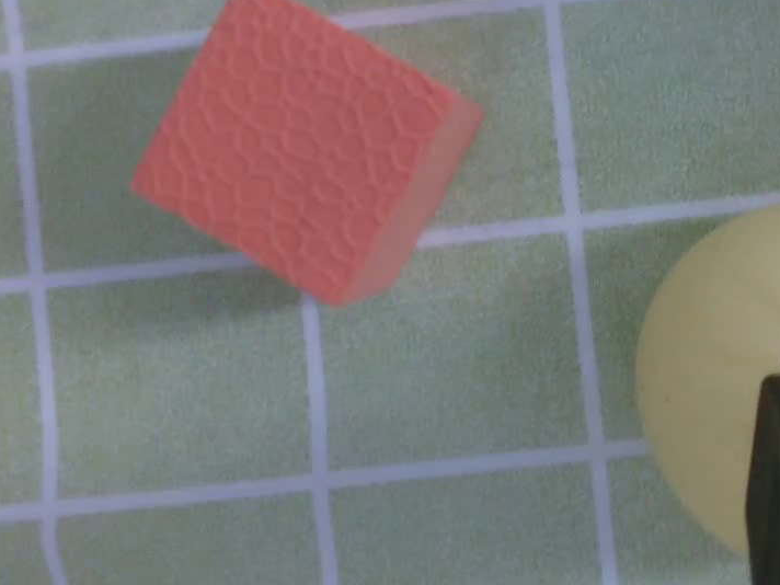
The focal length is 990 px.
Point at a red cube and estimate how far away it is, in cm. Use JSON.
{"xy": [298, 136], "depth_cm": 14.0}
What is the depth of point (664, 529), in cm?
17.1
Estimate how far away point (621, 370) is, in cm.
17.2
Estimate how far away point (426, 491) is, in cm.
17.3
